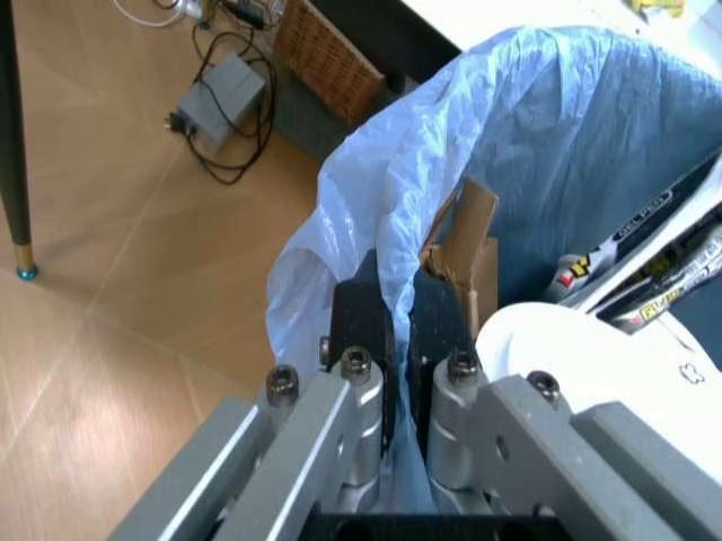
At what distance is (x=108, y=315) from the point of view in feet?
2.51

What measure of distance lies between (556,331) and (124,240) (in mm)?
927

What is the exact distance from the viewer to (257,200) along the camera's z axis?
3.317ft

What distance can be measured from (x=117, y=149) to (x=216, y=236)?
0.28 meters

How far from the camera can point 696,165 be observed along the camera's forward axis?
0.476 feet

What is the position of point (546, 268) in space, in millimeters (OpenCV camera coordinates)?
(99, -2, 192)

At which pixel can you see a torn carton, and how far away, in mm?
[463,253], 165 mm

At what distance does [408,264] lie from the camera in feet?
0.35

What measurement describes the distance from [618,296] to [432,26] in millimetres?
173

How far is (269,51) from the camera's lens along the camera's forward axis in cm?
121.8

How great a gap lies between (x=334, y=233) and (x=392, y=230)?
1.25 inches

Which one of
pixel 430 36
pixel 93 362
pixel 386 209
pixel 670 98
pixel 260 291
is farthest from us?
pixel 260 291

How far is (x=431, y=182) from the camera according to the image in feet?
0.39

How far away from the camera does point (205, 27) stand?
113.8 cm

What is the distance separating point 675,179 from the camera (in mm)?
151

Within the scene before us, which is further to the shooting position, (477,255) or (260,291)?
(260,291)

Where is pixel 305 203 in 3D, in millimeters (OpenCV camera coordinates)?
(-157, -153, 1078)

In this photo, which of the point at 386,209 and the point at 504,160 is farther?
the point at 504,160
